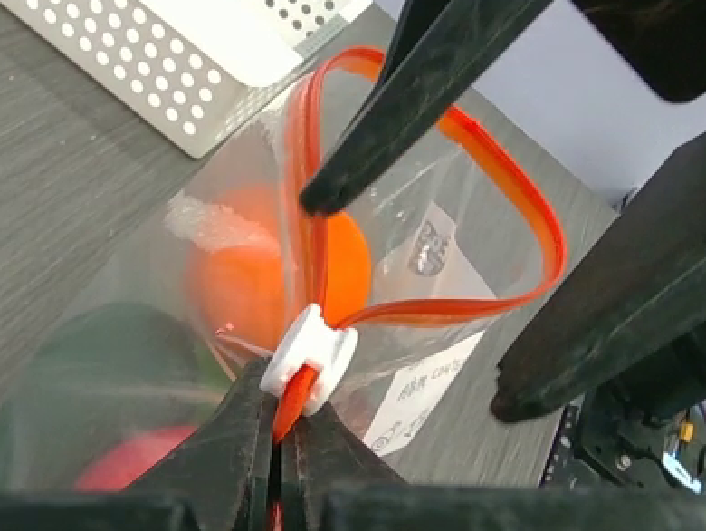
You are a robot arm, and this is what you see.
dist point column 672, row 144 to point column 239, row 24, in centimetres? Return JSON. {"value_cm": 47.8}
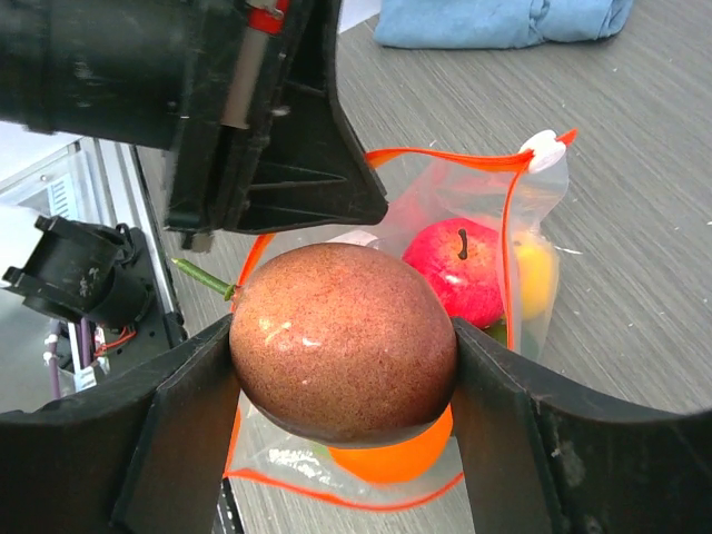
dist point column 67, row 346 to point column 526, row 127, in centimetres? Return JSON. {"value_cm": 56.6}
